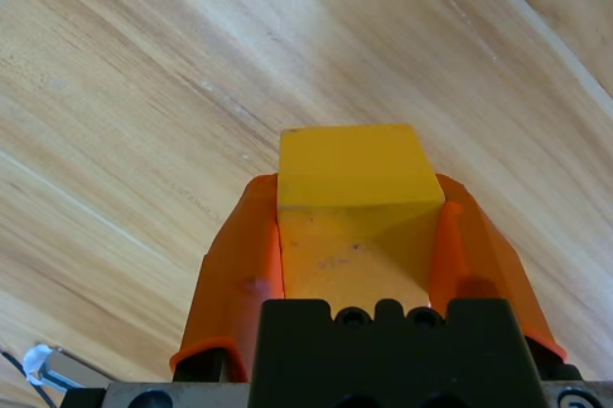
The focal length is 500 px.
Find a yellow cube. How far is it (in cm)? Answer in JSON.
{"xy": [360, 194], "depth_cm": 12.7}
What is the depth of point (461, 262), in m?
0.106
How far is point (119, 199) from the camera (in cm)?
25.3
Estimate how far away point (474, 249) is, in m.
0.108
